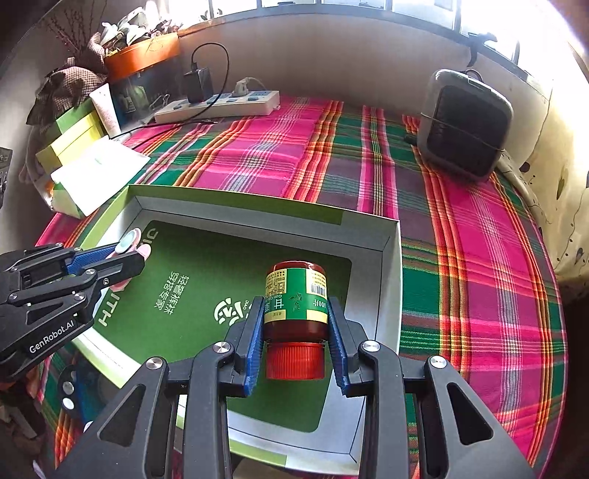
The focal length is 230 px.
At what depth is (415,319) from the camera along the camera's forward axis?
133 millimetres

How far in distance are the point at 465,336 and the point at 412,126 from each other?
0.344m

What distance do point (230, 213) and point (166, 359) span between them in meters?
0.118

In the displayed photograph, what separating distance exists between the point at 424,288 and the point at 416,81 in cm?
40.9

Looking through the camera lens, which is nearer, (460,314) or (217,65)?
(460,314)

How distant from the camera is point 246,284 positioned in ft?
0.494

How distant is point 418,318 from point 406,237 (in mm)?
71

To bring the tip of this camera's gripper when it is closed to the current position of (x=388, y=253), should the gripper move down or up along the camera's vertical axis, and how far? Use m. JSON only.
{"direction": "up", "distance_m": 0.033}

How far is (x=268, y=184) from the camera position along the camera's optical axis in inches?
8.44

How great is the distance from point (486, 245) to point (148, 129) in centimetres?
58.7

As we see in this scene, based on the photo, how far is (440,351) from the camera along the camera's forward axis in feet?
0.384

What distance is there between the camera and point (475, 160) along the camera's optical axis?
0.198 metres

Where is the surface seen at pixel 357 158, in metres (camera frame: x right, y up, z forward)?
(0.074, 0.102, 0.242)

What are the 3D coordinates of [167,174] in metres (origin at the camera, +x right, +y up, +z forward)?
(-0.155, 0.090, 0.237)

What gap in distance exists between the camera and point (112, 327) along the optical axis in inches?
4.98

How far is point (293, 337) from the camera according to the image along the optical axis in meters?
0.091

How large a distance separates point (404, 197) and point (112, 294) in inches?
11.24

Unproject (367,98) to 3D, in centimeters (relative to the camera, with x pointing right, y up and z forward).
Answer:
(15.3, 30.5, 37.2)

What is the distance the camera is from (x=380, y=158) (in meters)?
0.243

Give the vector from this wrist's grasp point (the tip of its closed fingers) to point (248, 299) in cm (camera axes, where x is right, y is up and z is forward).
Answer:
(-3.1, 0.2, 1.5)

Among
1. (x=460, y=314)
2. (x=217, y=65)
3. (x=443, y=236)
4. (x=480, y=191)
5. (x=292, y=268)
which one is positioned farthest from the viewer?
(x=217, y=65)

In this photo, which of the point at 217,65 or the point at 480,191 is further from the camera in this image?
the point at 217,65

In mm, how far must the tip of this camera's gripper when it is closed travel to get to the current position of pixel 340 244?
59

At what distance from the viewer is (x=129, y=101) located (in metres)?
0.379

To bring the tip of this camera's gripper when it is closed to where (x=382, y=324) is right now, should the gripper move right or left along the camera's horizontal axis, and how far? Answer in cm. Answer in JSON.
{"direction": "right", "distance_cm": 5.4}

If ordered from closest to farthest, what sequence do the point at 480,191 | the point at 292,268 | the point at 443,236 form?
the point at 292,268
the point at 443,236
the point at 480,191

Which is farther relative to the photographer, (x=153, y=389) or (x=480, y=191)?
(x=480, y=191)
